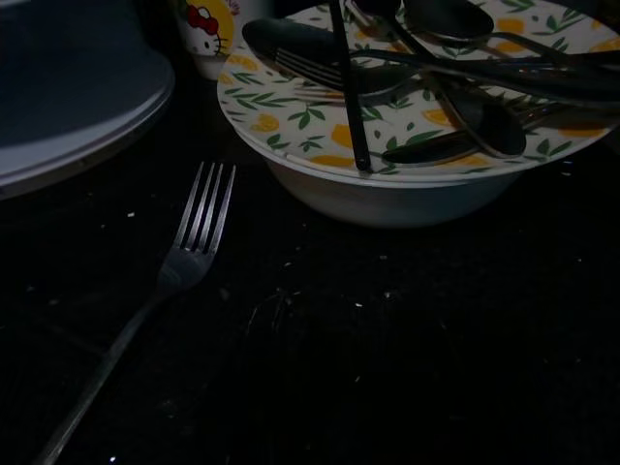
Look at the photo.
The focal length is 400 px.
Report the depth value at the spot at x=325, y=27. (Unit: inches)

9.2

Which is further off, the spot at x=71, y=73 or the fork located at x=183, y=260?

spot at x=71, y=73

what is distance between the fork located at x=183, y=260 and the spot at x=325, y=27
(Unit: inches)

6.2

